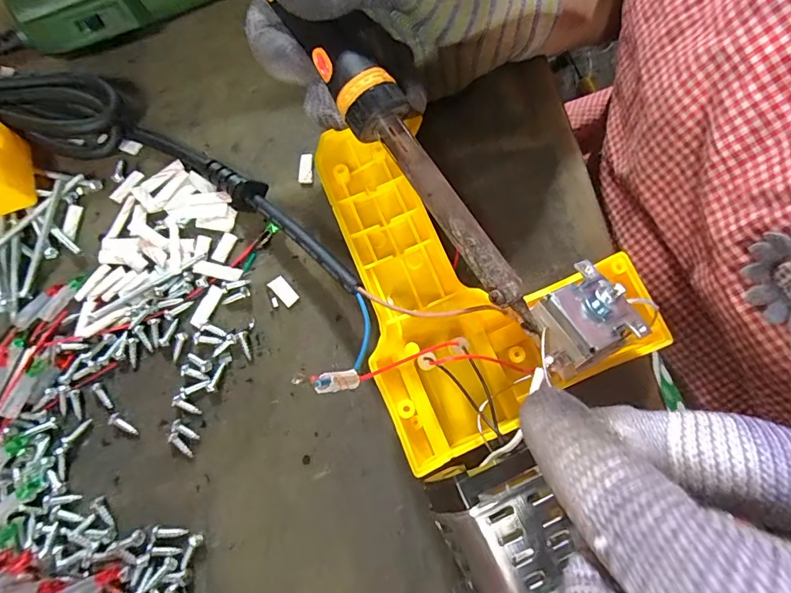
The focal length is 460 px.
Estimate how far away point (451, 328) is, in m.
0.177
